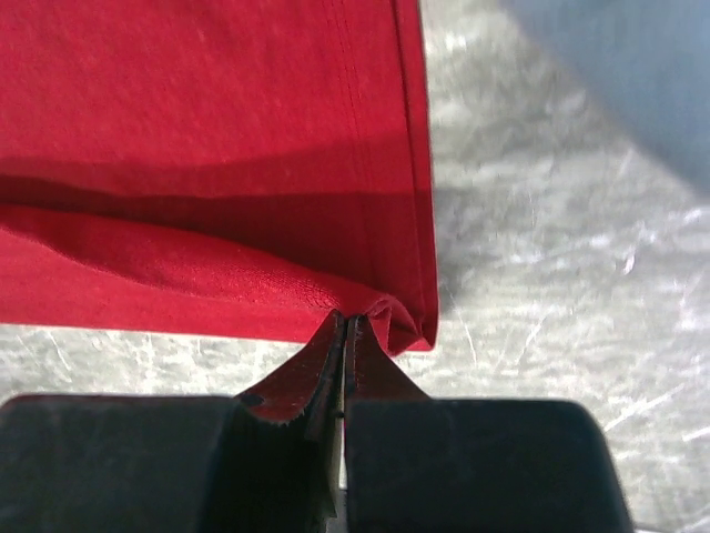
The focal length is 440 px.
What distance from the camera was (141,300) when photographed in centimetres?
27.4

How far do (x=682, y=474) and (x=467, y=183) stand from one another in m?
0.276

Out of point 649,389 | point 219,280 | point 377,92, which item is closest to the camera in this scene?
point 377,92

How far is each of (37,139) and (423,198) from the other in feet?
0.600

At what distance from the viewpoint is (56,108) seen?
191 millimetres

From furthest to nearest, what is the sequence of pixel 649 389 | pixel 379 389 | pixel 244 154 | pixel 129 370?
pixel 129 370 → pixel 649 389 → pixel 244 154 → pixel 379 389

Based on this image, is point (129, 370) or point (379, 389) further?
point (129, 370)

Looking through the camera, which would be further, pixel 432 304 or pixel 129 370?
pixel 129 370

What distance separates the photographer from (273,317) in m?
0.259

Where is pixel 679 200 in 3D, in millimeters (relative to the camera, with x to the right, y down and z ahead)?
(127, -26, 174)

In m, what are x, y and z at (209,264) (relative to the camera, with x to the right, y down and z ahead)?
(-0.078, 0.000, 0.218)

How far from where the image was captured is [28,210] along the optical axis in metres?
0.230

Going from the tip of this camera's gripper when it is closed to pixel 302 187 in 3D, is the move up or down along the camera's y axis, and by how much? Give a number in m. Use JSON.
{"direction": "up", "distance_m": 0.053}

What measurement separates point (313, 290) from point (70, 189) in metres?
0.136

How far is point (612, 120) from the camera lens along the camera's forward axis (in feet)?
0.522

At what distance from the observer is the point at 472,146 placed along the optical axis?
17.5 cm

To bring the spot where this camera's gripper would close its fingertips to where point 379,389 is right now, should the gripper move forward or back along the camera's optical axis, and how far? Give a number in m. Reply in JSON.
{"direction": "back", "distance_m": 0.068}

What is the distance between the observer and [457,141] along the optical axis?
0.175 metres

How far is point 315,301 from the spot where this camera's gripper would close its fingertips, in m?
0.060

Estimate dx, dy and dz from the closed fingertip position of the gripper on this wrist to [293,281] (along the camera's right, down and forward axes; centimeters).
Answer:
(-2.8, -1.0, 6.0)

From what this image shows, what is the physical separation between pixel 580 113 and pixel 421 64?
62mm

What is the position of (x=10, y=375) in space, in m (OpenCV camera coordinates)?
(-0.308, 0.097, 0.376)

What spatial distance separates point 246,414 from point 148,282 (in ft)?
0.721

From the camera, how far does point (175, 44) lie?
166mm

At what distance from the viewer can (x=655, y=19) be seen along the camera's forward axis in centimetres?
13.8

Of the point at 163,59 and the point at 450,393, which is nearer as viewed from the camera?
the point at 163,59

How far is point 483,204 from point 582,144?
45 mm
